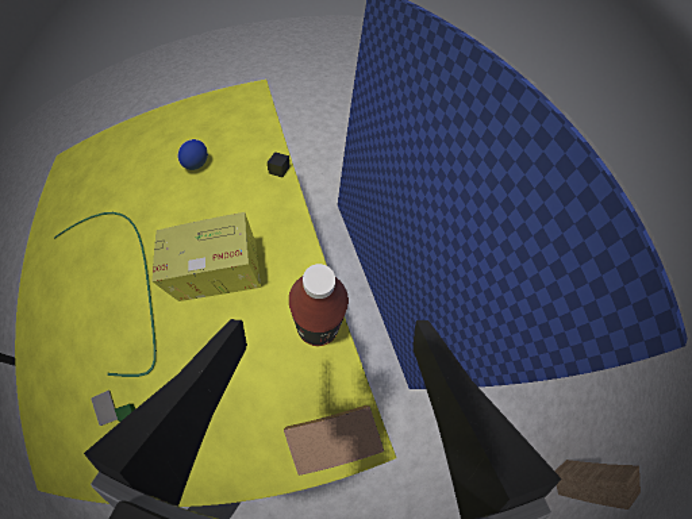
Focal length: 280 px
Can you tell how far the bottle at (318,308) is from the camera?
=> 27.7 centimetres
Tell me how far into the scene the block at (123,411) sits, measured from the camera.
=> 31.6 centimetres
In this picture, how far from the camera is the ball at (192,154)?
=> 50.4 centimetres
Compared with the surface at (493,389), is the box at (333,439) closer to the camera? Answer yes or no.
=> yes
What's the camera-distance offset of the surface at (96,172) beyond the surface at (193,334)?
=> 12.7 centimetres
